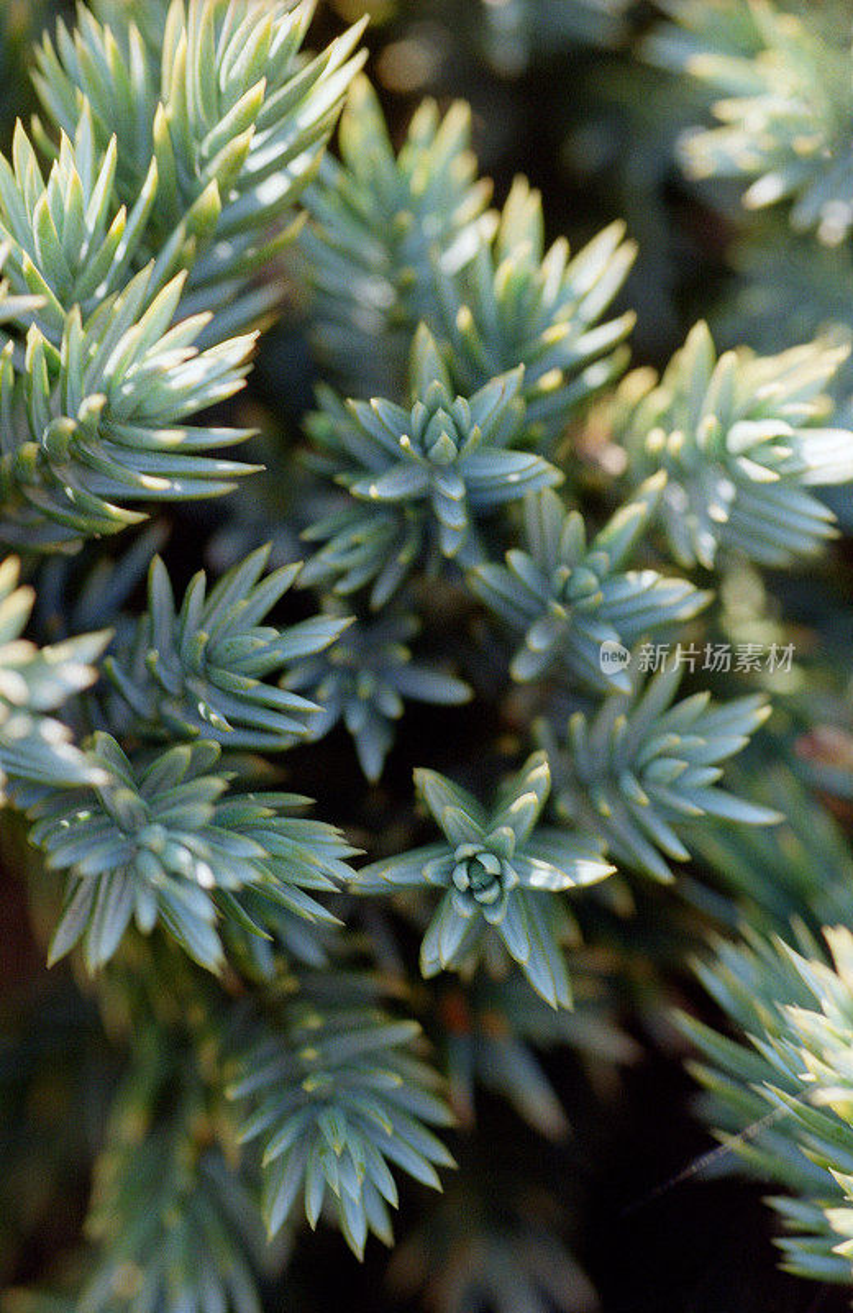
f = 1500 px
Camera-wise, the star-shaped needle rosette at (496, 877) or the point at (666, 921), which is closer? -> the star-shaped needle rosette at (496, 877)
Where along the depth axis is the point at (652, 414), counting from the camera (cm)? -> 9.0 cm
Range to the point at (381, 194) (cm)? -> 9.2 cm
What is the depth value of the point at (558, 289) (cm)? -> 8.7 cm
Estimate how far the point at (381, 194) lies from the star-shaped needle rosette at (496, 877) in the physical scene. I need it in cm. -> 4.3 cm
